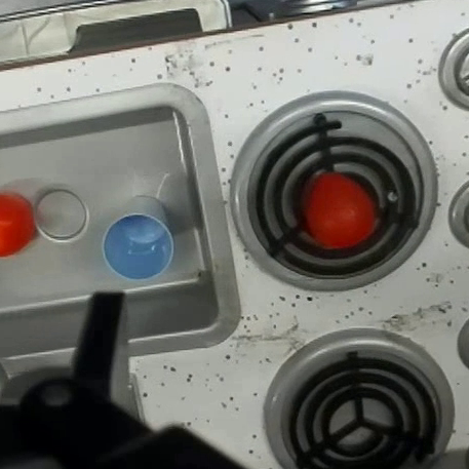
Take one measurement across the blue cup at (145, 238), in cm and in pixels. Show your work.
Actual size ≈ 4.6 cm
Opposite edges: (104, 238), (171, 238)
Size in pixels = 171 − 104 = 67 px
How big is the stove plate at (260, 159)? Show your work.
Actual size ≈ 12.9 cm
Opposite edges: (240, 234), (427, 148)
Size in pixels = √((427 − 240)² + (234 − 148)²) = 206 px
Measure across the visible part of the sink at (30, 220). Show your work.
Actual size ≈ 17.1 cm
Opposite edges: (12, 110), (53, 355)
Size in pixels = √((53 − 12)² + (355 − 110)²) = 248 px
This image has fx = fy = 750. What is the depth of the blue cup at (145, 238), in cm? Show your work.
Distance from the camera = focal length × actual size / size in pixels = 750 × 4.6 / 67 = 51.5 cm
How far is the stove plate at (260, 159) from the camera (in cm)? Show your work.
Distance from the camera = focal length × actual size / size in pixels = 750 × 12.9 / 206 = 47.0 cm
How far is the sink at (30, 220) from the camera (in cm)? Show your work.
Distance from the camera = focal length × actual size / size in pixels = 750 × 17.1 / 248 = 51.7 cm
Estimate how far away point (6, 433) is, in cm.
11.2
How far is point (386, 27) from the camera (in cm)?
46.2
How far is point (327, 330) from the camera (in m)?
0.52
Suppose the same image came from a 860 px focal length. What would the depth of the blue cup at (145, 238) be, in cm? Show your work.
Distance from the camera = focal length × actual size / size in pixels = 860 × 4.6 / 67 = 59.0 cm
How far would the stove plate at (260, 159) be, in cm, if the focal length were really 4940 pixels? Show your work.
Distance from the camera = focal length × actual size / size in pixels = 4940 × 12.9 / 206 = 309.3 cm
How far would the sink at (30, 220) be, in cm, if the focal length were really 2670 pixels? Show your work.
Distance from the camera = focal length × actual size / size in pixels = 2670 × 17.1 / 248 = 184.1 cm
